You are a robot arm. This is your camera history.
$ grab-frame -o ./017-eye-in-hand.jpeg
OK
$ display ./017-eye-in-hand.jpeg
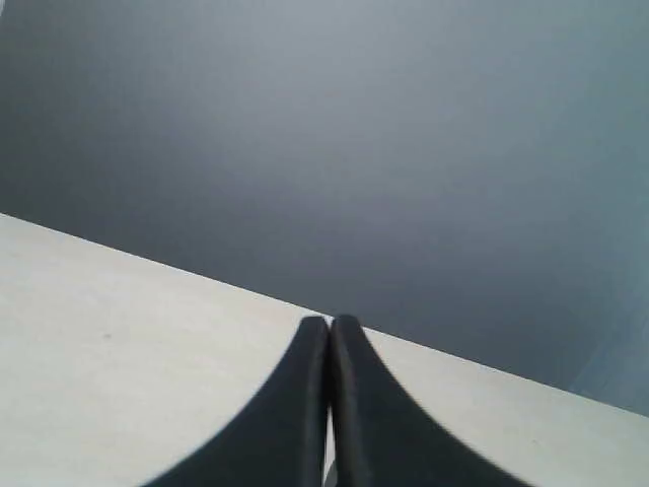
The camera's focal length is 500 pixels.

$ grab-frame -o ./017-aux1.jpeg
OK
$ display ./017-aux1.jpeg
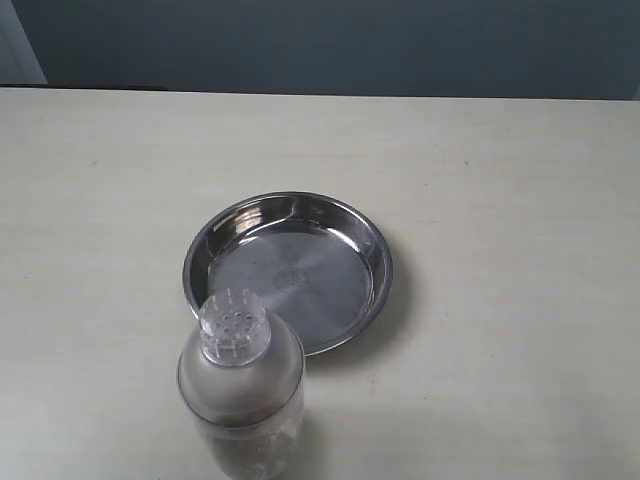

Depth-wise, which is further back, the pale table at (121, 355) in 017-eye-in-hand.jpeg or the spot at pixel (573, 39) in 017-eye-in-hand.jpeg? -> The spot at pixel (573, 39) in 017-eye-in-hand.jpeg.
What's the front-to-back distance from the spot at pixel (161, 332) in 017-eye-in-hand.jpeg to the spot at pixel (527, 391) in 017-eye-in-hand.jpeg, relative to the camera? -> 29.4 cm.
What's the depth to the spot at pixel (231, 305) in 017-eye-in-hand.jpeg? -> 68.6 cm.
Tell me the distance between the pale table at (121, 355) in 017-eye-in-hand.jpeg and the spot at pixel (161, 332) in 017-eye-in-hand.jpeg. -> 6.6 cm.
